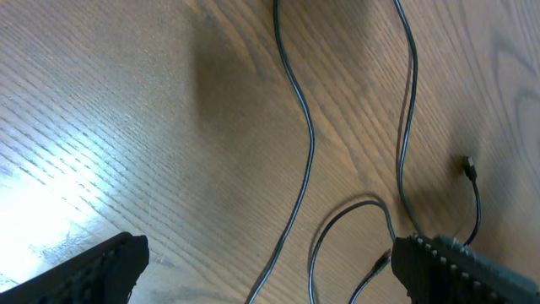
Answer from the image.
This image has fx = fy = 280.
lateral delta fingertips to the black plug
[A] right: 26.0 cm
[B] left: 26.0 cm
A

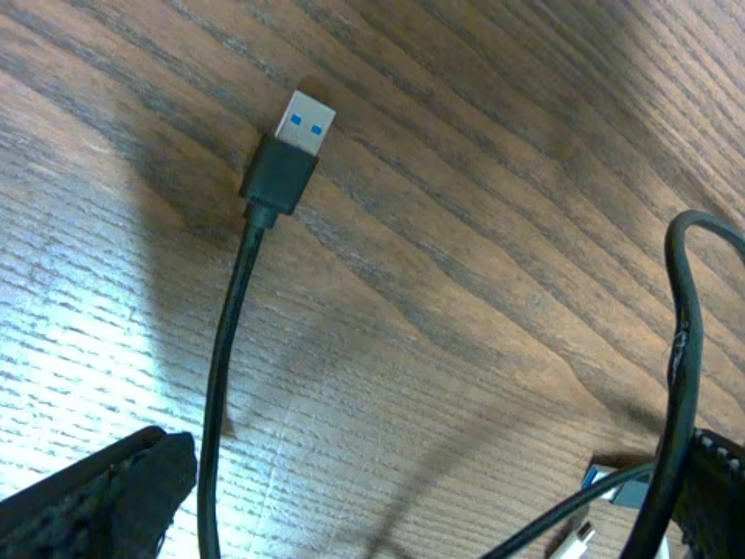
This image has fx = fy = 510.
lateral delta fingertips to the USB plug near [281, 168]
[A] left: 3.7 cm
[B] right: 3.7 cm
A

